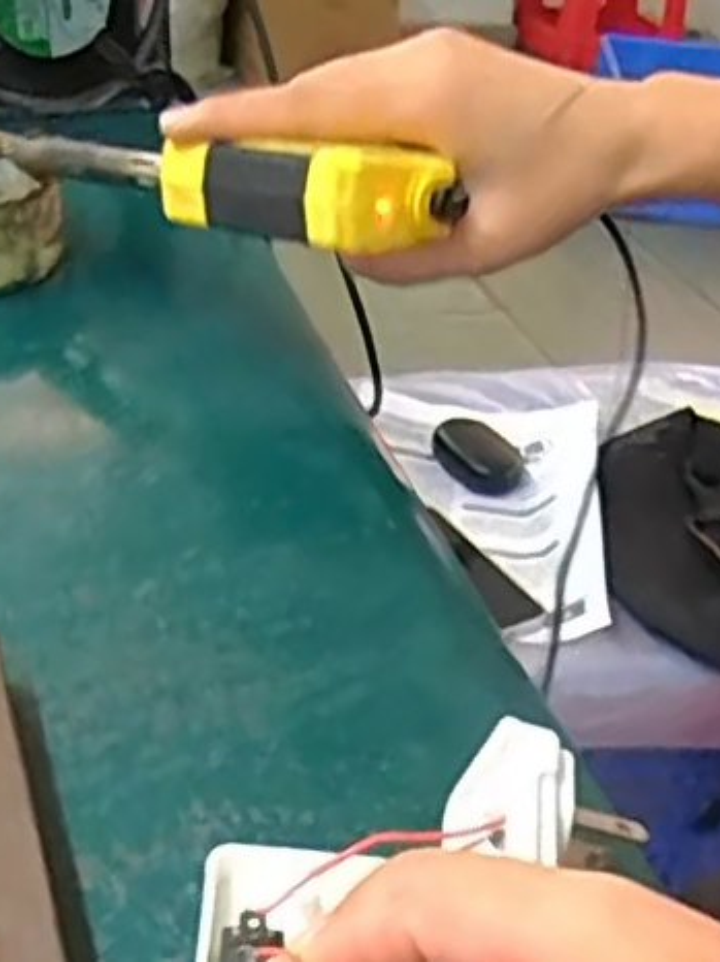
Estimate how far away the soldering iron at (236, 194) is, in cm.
41.3
